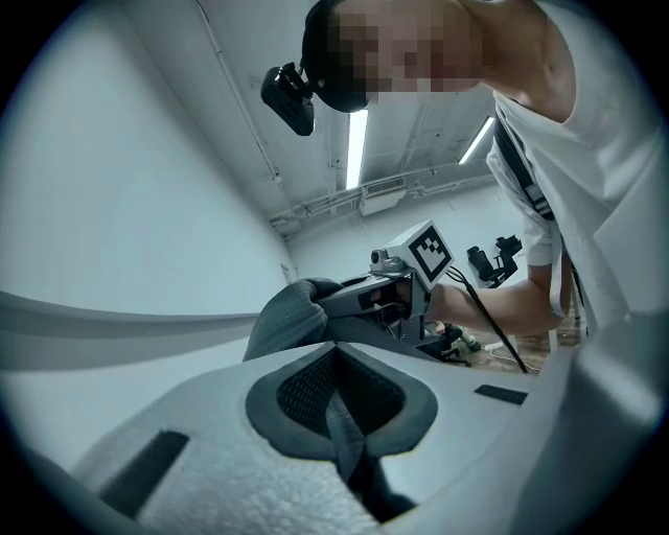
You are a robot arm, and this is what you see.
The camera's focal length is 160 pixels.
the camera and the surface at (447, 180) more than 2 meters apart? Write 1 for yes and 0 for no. 1
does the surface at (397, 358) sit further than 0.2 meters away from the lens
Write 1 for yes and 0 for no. 0
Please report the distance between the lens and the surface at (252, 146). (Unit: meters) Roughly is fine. approx. 1.4 meters
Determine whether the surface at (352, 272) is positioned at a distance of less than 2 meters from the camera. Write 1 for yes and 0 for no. 0
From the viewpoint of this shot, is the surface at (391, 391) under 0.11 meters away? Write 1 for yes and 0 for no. 1
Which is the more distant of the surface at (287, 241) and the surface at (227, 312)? the surface at (287, 241)
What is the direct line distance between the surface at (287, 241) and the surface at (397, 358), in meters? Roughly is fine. approx. 3.5 meters
